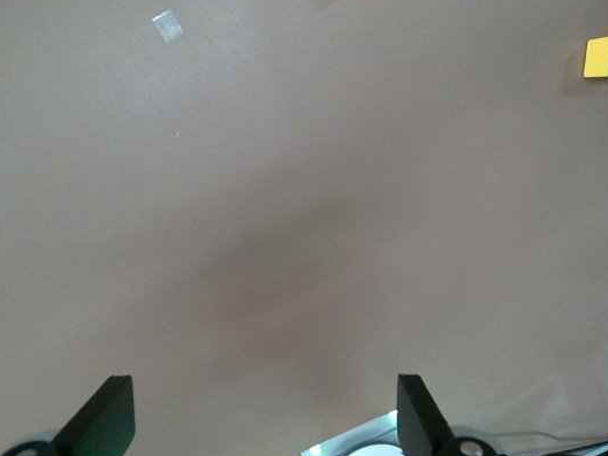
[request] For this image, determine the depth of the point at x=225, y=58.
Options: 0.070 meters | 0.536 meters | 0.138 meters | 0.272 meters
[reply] 0.536 meters
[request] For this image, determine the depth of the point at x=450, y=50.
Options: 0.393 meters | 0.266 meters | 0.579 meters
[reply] 0.579 meters
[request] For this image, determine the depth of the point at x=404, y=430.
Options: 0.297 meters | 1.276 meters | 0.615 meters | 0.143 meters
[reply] 0.143 meters
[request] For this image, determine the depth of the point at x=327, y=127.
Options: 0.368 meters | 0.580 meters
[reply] 0.580 meters
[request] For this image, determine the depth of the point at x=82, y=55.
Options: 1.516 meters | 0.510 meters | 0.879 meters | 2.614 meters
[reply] 0.510 meters
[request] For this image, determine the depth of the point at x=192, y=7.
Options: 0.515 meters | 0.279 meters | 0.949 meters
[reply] 0.515 meters
